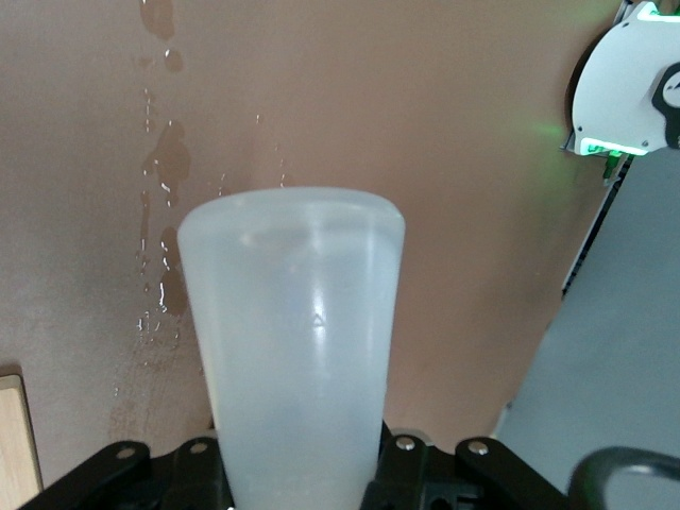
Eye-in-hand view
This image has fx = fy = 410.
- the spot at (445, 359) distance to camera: 25.9 in
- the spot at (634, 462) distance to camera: 6.6 in
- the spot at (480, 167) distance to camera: 19.6 in
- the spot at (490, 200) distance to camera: 21.2 in
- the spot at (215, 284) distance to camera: 4.4 in
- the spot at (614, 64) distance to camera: 18.9 in
